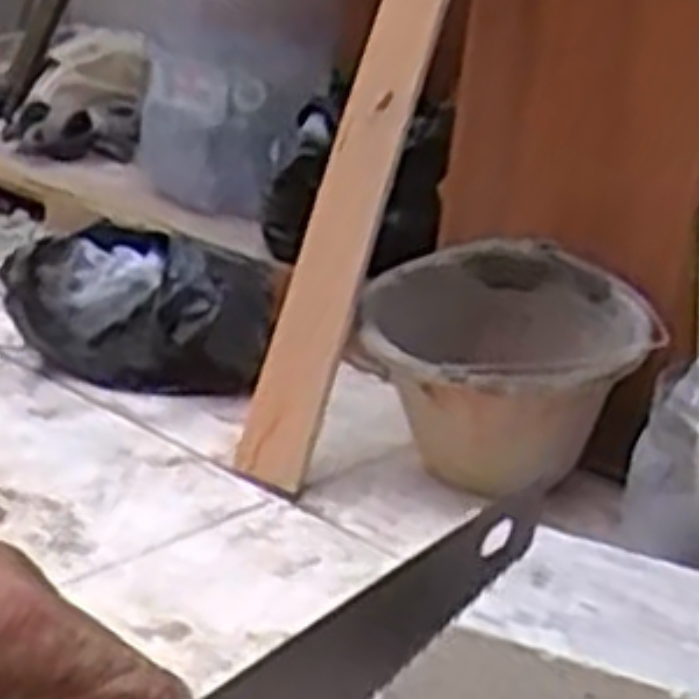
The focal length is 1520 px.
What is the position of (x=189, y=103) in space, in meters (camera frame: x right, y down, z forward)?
(-0.195, -0.301, 1.842)

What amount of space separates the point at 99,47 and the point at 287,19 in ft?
2.562

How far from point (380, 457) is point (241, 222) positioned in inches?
17.68

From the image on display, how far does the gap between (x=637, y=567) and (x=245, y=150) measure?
0.911 meters

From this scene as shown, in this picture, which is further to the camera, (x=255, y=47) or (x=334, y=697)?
(x=255, y=47)

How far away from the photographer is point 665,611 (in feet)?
3.532

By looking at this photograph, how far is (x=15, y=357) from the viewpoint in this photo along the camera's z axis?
5.251 ft

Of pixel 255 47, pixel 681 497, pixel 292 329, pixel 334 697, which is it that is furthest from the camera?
pixel 255 47

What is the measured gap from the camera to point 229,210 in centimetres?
190.1

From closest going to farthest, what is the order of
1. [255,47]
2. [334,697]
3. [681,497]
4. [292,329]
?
[334,697], [681,497], [292,329], [255,47]

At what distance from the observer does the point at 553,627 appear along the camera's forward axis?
1.028 meters

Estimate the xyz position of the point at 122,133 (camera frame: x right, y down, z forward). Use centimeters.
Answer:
(-31.3, -29.7, 207.2)

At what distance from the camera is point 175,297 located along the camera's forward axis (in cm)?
152.4

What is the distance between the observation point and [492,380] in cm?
128.2

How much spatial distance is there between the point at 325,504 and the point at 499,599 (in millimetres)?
355

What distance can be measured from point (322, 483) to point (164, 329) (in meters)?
0.263

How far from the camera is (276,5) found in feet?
6.192

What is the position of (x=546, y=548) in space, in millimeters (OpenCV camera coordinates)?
(147, 149, 1153)

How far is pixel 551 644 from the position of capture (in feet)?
3.321

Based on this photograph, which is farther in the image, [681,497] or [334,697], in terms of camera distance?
[681,497]

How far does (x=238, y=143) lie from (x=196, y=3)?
0.592 feet

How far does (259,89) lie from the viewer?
180.7 cm
